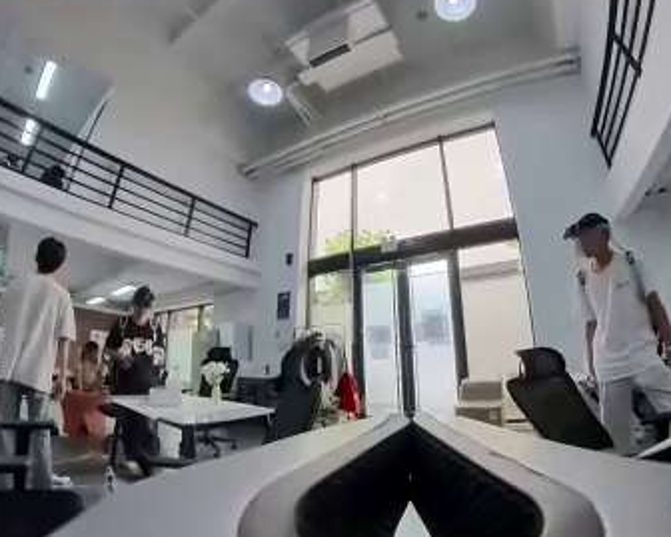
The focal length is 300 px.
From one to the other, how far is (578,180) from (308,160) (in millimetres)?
4409

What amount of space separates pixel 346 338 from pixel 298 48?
429.0 centimetres

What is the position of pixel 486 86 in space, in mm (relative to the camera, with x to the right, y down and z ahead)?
(2031, -2632, 3522)

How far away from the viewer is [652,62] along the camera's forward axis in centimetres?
113.2

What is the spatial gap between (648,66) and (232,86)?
249.72 inches

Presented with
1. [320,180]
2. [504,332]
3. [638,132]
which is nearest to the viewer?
[638,132]

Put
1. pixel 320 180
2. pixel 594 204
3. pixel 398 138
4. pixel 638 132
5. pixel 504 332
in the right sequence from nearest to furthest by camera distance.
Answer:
pixel 638 132 < pixel 594 204 < pixel 504 332 < pixel 398 138 < pixel 320 180

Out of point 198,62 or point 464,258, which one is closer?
point 464,258

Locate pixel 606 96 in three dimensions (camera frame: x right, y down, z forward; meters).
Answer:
(2.904, -1.981, 2.219)

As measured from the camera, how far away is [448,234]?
156.17 inches

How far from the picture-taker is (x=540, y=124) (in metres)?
3.18

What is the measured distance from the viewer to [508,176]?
11.183 feet

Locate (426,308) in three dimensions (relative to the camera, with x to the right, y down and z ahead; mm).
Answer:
(1265, 574, 4089)

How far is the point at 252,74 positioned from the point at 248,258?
3.15 meters

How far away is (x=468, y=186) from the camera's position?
12.740 feet

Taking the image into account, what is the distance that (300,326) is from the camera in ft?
16.06

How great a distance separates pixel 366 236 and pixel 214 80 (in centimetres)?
426.0

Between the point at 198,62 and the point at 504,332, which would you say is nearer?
the point at 504,332

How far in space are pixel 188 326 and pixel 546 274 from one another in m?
6.72

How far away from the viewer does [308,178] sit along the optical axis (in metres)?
5.38

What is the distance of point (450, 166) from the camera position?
4.07 metres

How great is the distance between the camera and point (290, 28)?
3.66 meters

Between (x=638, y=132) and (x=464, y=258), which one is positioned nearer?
(x=638, y=132)
